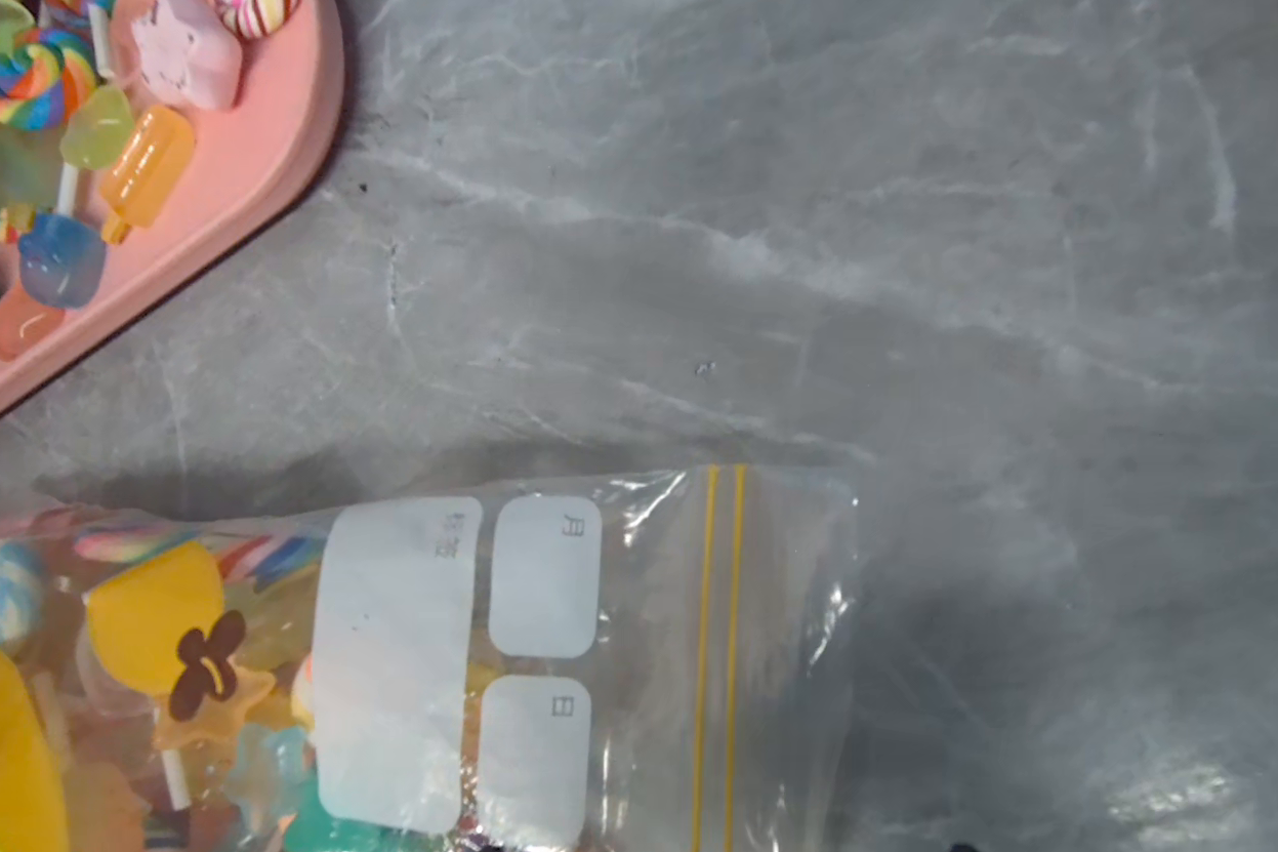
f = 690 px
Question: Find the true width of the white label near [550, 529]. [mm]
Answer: roughly 21 millimetres

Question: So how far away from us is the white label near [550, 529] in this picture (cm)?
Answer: roughly 13.2 centimetres

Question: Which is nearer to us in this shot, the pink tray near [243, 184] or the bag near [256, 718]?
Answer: the bag

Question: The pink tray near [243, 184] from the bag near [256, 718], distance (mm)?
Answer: roughly 120 millimetres

